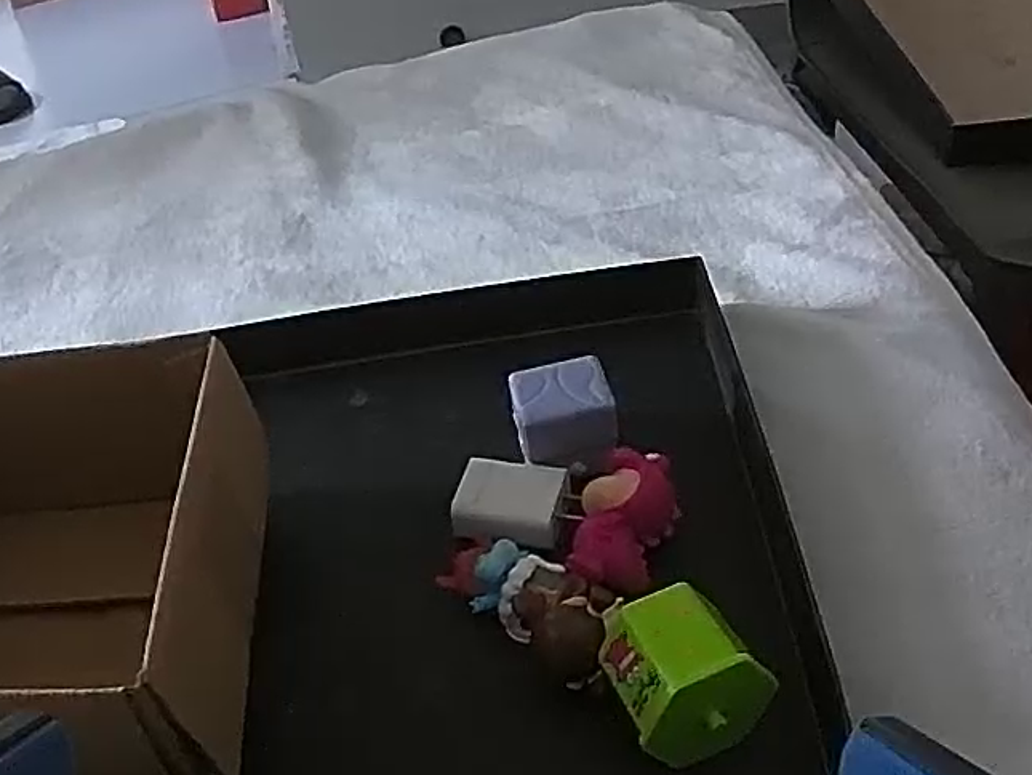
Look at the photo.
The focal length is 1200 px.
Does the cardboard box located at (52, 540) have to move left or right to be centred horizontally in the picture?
right
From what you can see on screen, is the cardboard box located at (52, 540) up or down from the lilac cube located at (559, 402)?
down
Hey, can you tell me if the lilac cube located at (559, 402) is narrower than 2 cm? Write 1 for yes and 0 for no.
0
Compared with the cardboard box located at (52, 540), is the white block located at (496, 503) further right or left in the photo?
right
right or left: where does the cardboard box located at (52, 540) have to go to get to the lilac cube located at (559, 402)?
right
